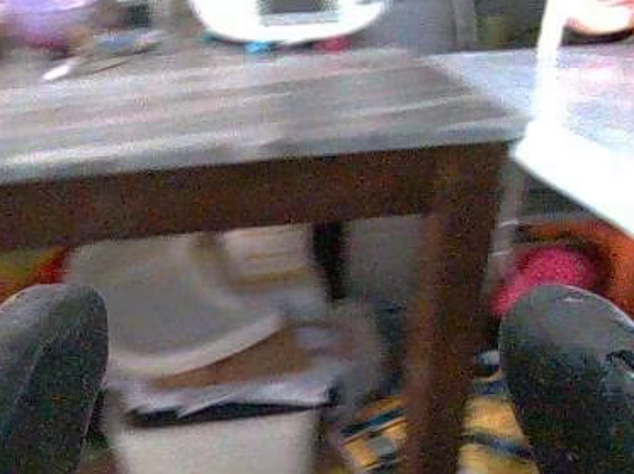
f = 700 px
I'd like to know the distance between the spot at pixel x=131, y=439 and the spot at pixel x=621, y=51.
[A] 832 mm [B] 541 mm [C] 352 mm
A
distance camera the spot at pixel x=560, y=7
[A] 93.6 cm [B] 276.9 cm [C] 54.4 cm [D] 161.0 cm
A
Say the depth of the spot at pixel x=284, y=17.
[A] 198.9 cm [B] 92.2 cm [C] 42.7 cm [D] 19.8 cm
B
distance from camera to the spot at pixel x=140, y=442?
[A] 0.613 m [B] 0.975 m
B
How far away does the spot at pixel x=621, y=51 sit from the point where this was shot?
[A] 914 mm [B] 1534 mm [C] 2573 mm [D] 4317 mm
A
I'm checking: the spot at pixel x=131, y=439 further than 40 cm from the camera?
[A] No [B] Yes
B
